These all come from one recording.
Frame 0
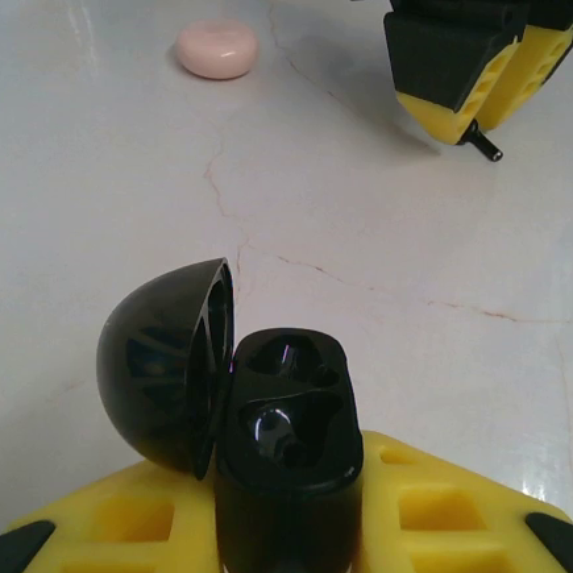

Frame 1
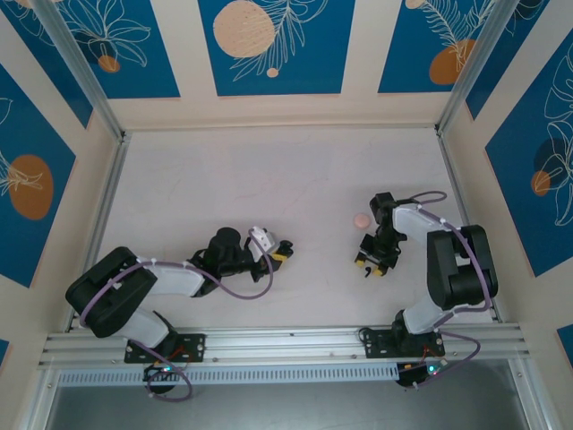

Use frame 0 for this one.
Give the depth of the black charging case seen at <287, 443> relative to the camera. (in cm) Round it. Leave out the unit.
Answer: 8
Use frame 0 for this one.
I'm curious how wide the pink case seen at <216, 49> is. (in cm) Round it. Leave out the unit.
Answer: 5
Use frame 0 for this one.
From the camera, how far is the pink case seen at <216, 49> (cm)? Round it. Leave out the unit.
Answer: 30
